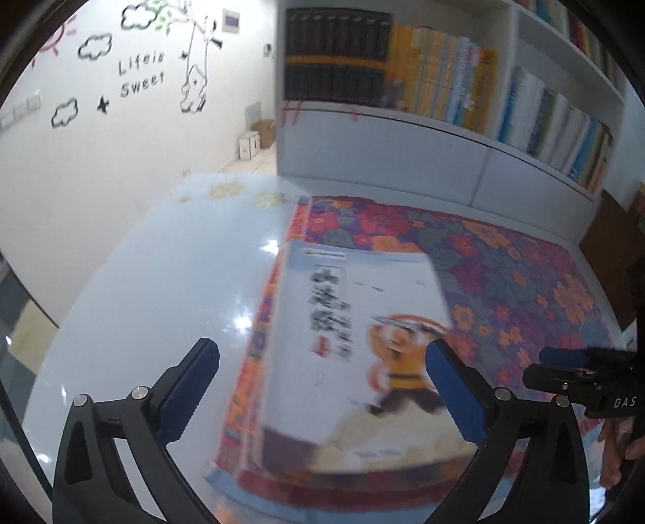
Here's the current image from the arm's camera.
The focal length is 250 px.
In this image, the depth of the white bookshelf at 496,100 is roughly 37 centimetres.
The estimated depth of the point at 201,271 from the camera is 35 centimetres.
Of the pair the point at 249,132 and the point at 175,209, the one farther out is the point at 249,132.
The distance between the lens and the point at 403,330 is 21 centimetres.
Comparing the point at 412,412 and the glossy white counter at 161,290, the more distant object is the glossy white counter at 161,290.
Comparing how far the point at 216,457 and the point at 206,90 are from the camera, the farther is the point at 206,90.
